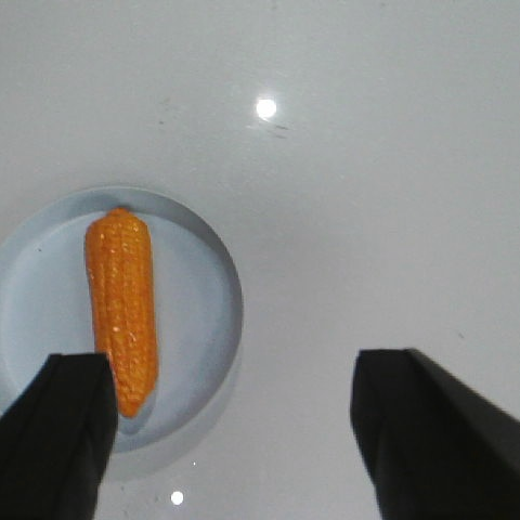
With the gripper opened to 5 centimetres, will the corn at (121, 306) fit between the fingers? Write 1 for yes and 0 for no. 1
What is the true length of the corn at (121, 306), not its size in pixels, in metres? 0.139 metres
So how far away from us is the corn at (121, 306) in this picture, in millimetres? 340 millimetres
